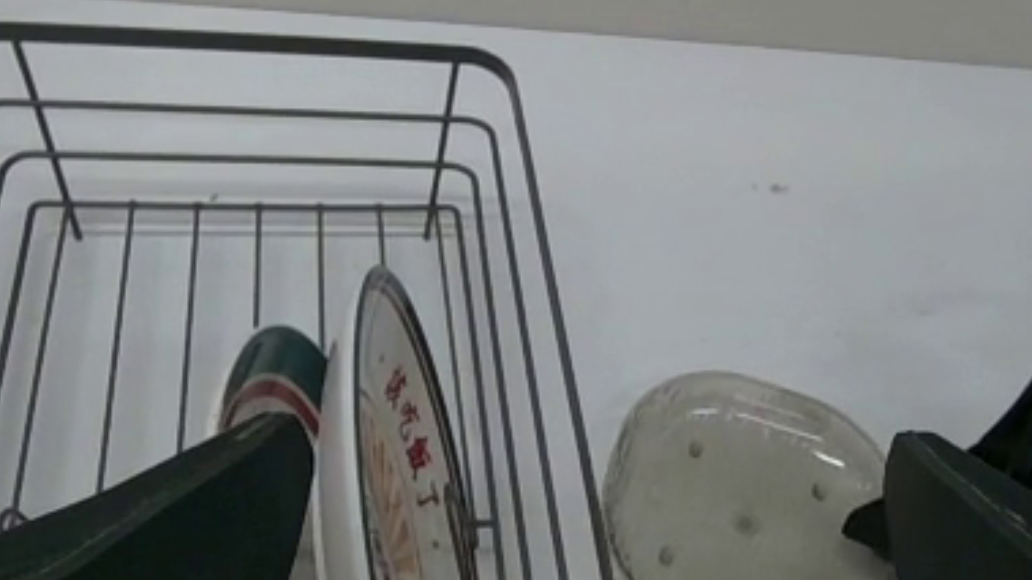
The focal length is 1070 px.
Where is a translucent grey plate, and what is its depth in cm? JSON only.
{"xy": [733, 480], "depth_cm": 52.9}
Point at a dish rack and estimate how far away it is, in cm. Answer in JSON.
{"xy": [118, 200], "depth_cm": 55.3}
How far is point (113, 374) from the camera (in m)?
0.488
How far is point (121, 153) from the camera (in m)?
0.533
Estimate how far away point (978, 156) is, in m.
0.741
